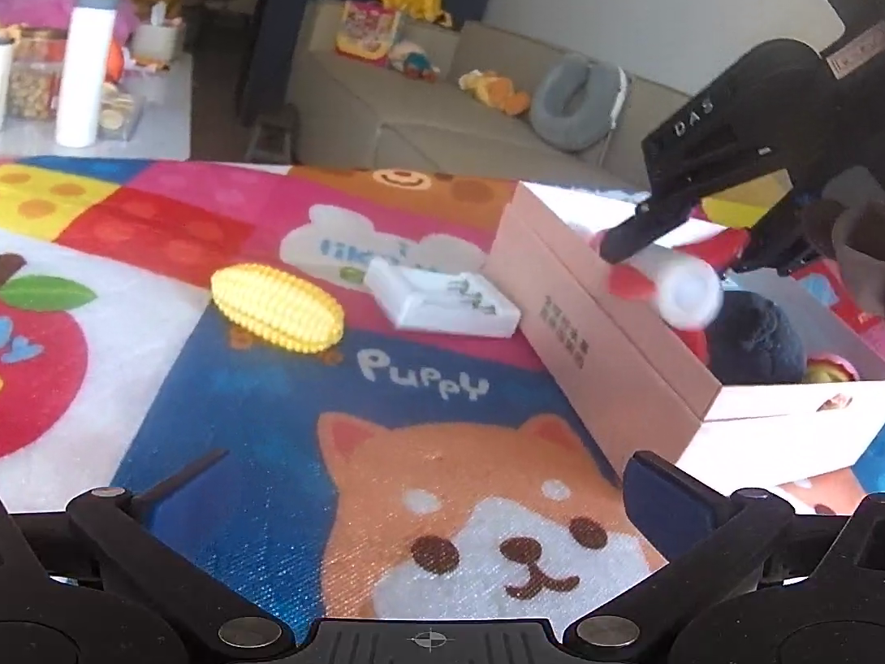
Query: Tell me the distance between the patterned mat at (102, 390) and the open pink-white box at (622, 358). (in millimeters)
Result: Between the patterned mat at (102, 390) and the open pink-white box at (622, 358), the distance is 211 mm.
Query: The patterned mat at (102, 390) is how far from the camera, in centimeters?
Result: The camera is separated from the patterned mat at (102, 390) by 20.0 cm.
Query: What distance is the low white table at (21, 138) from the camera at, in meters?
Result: The camera is separated from the low white table at (21, 138) by 0.682 m.
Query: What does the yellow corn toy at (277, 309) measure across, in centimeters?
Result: The yellow corn toy at (277, 309) has a width of 3.1 cm.
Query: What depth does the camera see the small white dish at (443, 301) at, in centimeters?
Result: The small white dish at (443, 301) appears at a camera distance of 32.0 cm.
